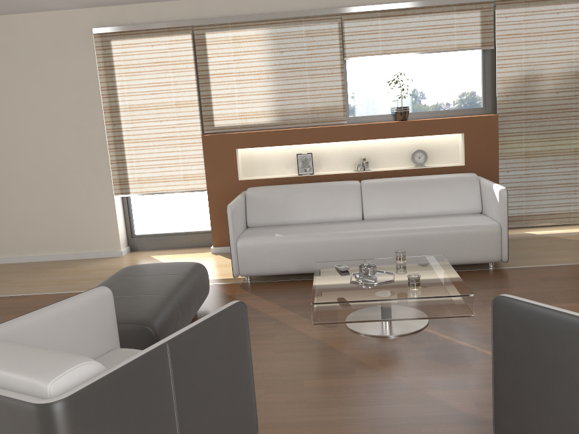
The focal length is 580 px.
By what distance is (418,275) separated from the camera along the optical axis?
335cm

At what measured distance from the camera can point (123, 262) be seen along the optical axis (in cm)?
585

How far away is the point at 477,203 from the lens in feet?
16.6

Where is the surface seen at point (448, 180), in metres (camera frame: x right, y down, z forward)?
(1.42, -0.33, 5.13)

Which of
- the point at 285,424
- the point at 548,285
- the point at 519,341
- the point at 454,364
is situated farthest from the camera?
the point at 548,285

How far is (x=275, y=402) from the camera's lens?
276 centimetres

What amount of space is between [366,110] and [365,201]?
1.24m

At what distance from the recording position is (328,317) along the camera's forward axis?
3.24 metres

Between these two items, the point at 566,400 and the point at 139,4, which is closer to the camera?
the point at 566,400

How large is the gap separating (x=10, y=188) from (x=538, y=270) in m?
5.18

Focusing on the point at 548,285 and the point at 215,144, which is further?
the point at 215,144

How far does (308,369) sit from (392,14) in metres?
3.77

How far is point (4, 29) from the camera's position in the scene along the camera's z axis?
5.82m

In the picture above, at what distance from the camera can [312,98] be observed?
5700mm

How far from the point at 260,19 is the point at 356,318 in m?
3.48

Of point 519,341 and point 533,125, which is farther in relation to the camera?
point 533,125

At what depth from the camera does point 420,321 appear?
3610 millimetres

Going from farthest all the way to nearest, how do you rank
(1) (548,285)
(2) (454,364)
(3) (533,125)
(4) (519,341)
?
(3) (533,125)
(1) (548,285)
(2) (454,364)
(4) (519,341)

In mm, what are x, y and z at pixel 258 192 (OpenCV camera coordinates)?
(-281, -223, 5281)

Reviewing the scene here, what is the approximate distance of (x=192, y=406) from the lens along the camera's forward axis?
1.97 m

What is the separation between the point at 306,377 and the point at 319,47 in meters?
3.61

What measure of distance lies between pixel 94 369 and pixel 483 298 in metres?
2.97

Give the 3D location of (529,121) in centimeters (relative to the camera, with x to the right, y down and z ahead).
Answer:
(234, -93, 559)
